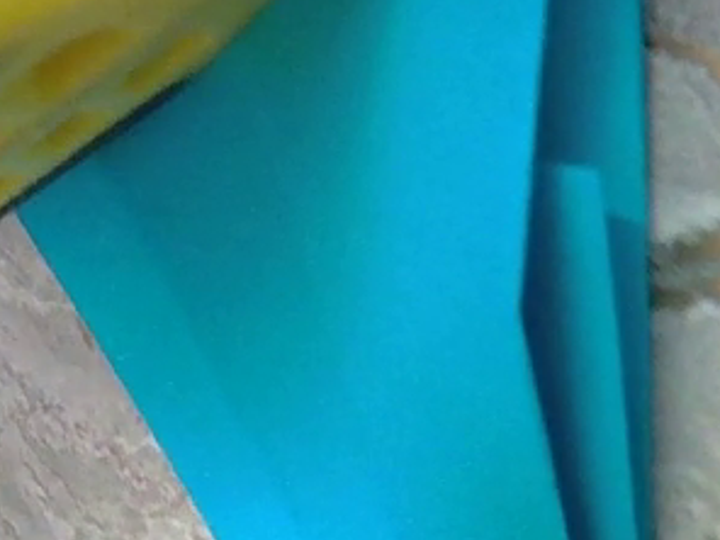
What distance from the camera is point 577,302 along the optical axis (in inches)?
2.81

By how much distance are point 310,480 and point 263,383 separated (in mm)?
11

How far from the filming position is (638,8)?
6.7cm

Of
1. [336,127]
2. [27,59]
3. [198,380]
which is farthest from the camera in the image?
[198,380]

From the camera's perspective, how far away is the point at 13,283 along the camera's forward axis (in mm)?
148

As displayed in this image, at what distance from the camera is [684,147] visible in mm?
67

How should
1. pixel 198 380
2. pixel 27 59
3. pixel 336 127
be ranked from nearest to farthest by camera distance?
pixel 27 59 → pixel 336 127 → pixel 198 380

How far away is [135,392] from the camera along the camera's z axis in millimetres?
122

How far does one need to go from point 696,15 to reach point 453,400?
0.035m

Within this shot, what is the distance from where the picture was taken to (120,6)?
0.065 metres

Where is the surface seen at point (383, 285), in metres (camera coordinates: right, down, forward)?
(0.002, 0.002, 0.085)

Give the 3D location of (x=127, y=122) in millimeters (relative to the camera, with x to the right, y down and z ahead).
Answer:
(-24, -15, 103)

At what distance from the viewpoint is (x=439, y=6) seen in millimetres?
76

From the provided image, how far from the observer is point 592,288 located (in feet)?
0.231

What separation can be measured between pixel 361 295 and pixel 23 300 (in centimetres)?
7.8

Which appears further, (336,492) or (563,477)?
(336,492)

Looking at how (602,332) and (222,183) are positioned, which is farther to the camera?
(222,183)

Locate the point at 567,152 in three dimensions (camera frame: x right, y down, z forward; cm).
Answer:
(1.5, -0.9, 7.1)

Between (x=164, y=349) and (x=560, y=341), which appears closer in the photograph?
(x=560, y=341)

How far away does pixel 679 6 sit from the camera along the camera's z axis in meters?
0.066

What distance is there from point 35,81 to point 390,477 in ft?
0.150
